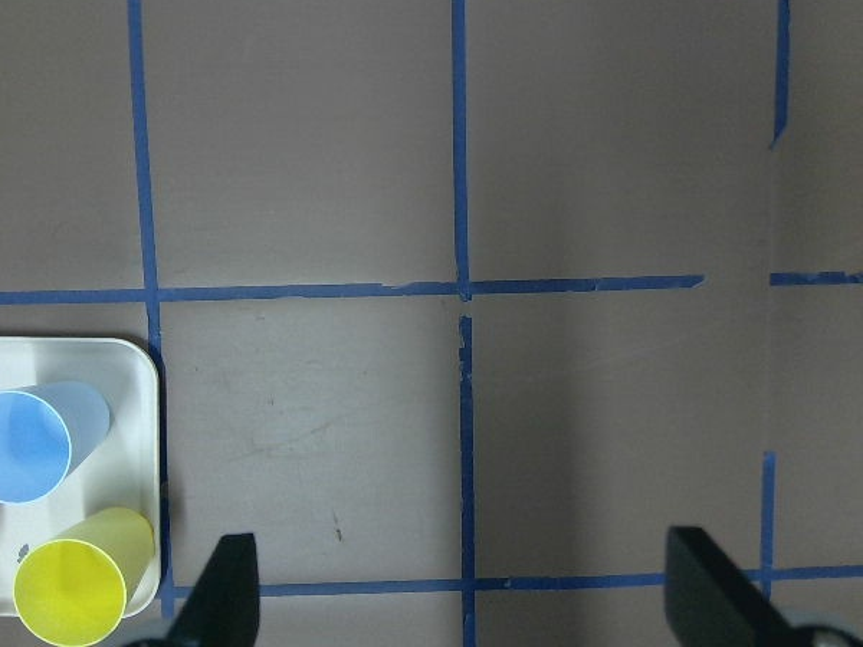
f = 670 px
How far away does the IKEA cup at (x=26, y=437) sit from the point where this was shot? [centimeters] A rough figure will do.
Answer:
Approximately 48 centimetres.
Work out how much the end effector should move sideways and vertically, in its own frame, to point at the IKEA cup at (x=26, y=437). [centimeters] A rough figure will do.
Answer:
Left 29 centimetres and down 8 centimetres.
